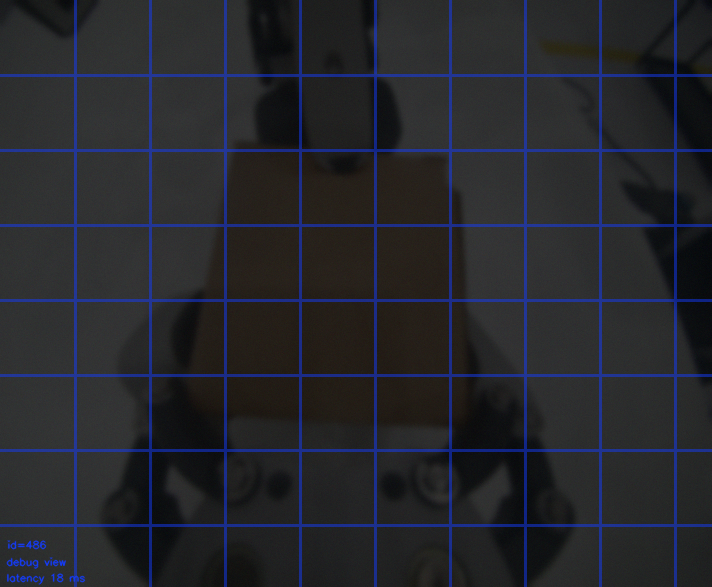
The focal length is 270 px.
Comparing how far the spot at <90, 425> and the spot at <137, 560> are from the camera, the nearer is the spot at <137, 560>.
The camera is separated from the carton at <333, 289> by 8.2 cm.
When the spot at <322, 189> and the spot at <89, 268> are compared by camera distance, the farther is the spot at <89, 268>.
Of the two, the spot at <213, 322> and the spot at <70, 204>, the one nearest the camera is the spot at <213, 322>.
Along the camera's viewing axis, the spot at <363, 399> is 7.4 cm out.
